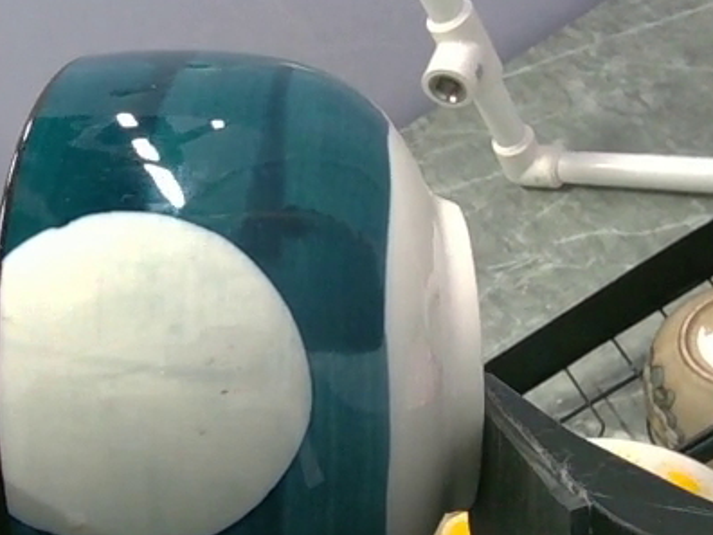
depth reading for the point at 505,240 - 63.5 cm
the point at 251,474 range from camera - 10.2 cm
depth of the point at 72,242 - 10.1 cm
camera depth of the point at 445,227 - 12.7 cm
the point at 6,289 depth - 9.9 cm
